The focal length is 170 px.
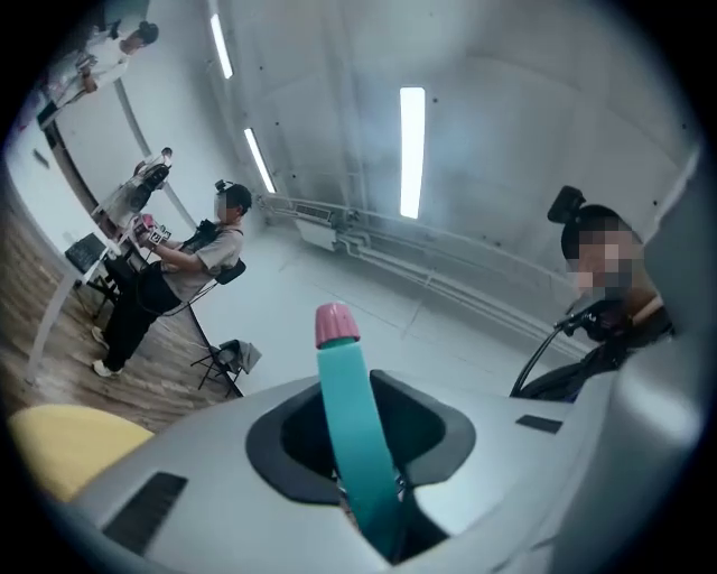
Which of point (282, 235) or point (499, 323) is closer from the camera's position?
point (499, 323)

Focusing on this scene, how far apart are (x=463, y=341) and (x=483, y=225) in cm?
185.0

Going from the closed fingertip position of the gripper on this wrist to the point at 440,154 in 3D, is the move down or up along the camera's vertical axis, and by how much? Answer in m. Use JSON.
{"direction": "up", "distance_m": 1.824}

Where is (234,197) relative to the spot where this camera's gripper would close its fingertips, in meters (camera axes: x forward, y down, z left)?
(0.876, -0.680, 0.902)

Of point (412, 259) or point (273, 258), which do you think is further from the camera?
point (273, 258)

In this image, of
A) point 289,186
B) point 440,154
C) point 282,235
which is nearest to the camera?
point 440,154

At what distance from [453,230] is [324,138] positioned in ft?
8.78

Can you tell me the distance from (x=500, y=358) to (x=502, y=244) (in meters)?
1.82

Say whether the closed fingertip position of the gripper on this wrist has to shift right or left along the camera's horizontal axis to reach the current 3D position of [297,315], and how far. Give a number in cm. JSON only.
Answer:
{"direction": "left", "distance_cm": 107.0}

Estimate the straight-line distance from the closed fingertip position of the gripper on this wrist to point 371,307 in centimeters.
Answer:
269.9

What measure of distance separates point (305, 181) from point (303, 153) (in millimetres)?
613

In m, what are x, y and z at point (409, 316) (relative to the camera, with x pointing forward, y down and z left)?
(2.608, 0.516, -0.813)

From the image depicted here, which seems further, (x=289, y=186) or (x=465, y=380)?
(x=289, y=186)

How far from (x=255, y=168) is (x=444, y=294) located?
4783 mm

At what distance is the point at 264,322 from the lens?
2803 mm

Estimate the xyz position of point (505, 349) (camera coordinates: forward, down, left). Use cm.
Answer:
(205.6, 101.6, -230.2)

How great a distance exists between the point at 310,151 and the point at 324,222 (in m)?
1.38

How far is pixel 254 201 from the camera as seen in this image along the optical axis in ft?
12.99

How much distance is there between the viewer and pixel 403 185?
62.67 inches

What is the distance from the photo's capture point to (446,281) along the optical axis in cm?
222.0

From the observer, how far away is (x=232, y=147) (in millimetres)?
2789

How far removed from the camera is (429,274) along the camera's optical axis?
224.4cm

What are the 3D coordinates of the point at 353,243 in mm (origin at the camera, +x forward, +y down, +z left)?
(2875, -702, 86)

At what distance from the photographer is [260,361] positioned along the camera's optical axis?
2.38 m

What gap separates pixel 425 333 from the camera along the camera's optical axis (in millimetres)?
2420

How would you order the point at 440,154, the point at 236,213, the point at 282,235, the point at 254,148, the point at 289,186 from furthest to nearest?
1. the point at 282,235
2. the point at 289,186
3. the point at 254,148
4. the point at 440,154
5. the point at 236,213

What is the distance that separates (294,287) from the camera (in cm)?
319.8
